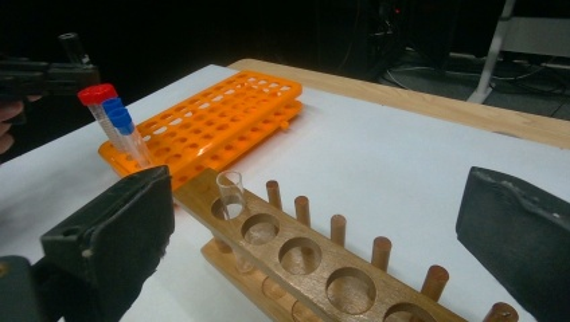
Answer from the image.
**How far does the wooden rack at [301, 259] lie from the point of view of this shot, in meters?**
About 0.171 m.

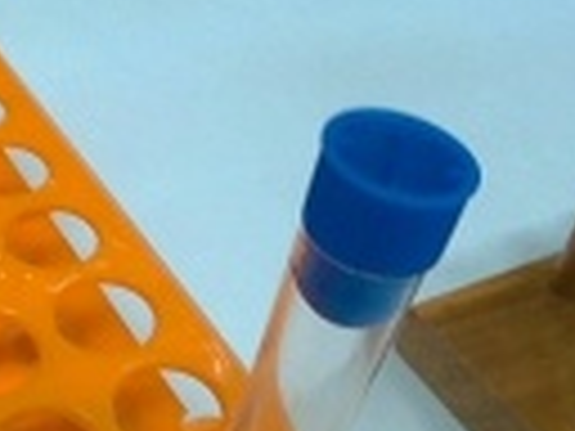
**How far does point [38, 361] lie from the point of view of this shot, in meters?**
About 0.159 m.

